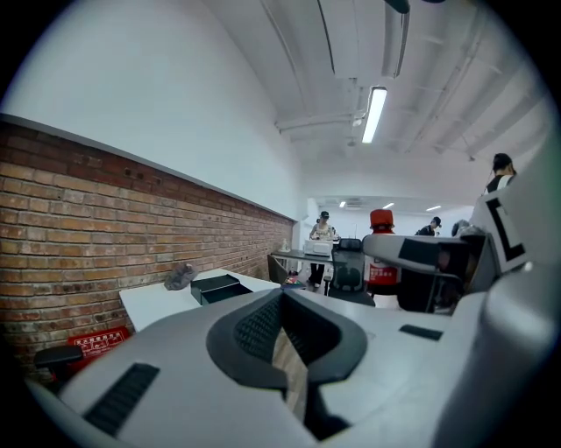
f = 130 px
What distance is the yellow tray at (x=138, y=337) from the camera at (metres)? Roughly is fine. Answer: The camera can't see the yellow tray from here.
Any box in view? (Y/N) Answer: Y
